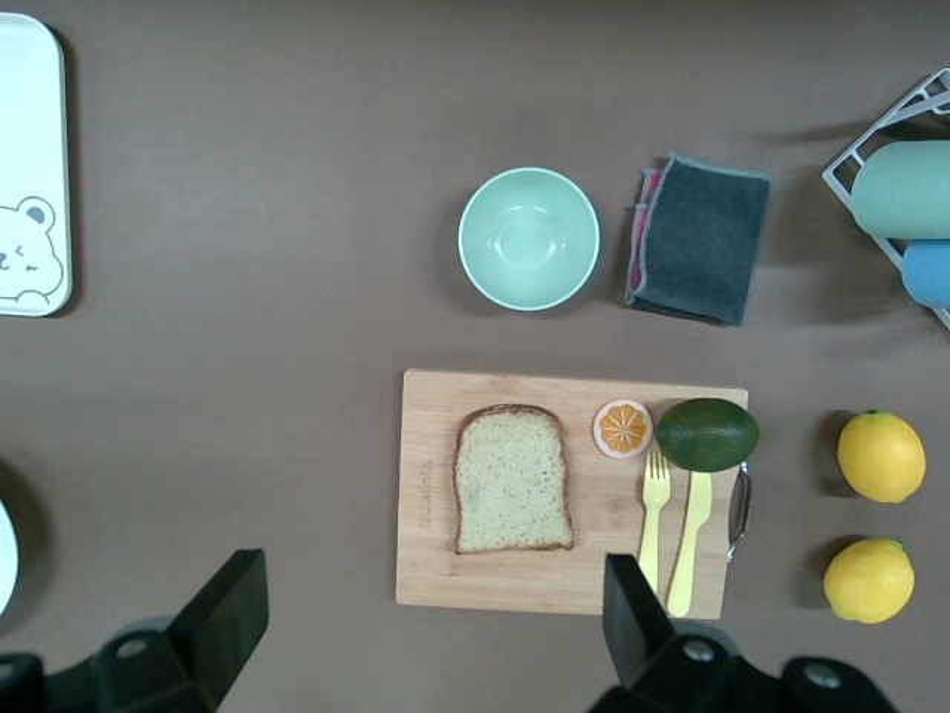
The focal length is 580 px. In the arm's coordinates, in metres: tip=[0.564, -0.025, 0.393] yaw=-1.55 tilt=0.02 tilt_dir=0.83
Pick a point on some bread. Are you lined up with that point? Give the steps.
Bread: at (509, 464)
Going straight down, the gripper lands at: (468, 379)
Error right in the image ~ 0.038 m
Error up in the image ~ -0.082 m
Image right, in the arm's axes = (cos(yaw), sin(yaw)) = (cos(-1.55), sin(-1.55)) = (0.021, -1.000)
Image up, in the arm's axes = (-sin(yaw), cos(yaw)) = (1.000, 0.021)
Move = error right * image right + error up * image up = 0.038 * (0.021, -1.000) + (-0.082) * (1.000, 0.021) = (-0.081, -0.040) m
Target = tip + move = (0.564, -0.025) + (-0.081, -0.040) = (0.483, -0.065) m
Distance to move = sqrt((-0.081)**2 + (-0.040)**2) = 0.090 m
Lined up (within 0.02 m)? 0.090 >= 0.02, so no
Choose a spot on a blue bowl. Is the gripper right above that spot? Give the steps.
Blue bowl: at (529, 233)
Going straight down, the gripper lands at: (468, 379)
Error right in the image ~ 0.058 m
Error up in the image ~ 0.135 m
Image right, in the arm's axes = (cos(yaw), sin(yaw)) = (cos(-1.55), sin(-1.55)) = (0.021, -1.000)
Image up, in the arm's axes = (-sin(yaw), cos(yaw)) = (1.000, 0.021)
Move = error right * image right + error up * image up = 0.058 * (0.021, -1.000) + 0.135 * (1.000, 0.021) = (0.136, -0.055) m
Target = tip + move = (0.564, -0.025) + (0.136, -0.055) = (0.700, -0.080) m
Distance to move = sqrt(0.136**2 + (-0.055)**2) = 0.147 m
Lined up (within 0.02 m)? 0.147 >= 0.02, so no
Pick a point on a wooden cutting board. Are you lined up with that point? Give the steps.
Wooden cutting board: at (434, 578)
Going straight down, the gripper lands at: (468, 379)
Error right in the image ~ -0.038 m
Error up in the image ~ -0.200 m
Image right, in the arm's axes = (cos(yaw), sin(yaw)) = (cos(-1.55), sin(-1.55)) = (0.021, -1.000)
Image up, in the arm's axes = (-sin(yaw), cos(yaw)) = (1.000, 0.021)
Move = error right * image right + error up * image up = -0.038 * (0.021, -1.000) + (-0.200) * (1.000, 0.021) = (-0.201, 0.034) m
Target = tip + move = (0.564, -0.025) + (-0.201, 0.034) = (0.363, 0.009) m
Distance to move = sqrt((-0.201)**2 + 0.034**2) = 0.204 m
Lined up (within 0.02 m)? 0.204 >= 0.02, so no
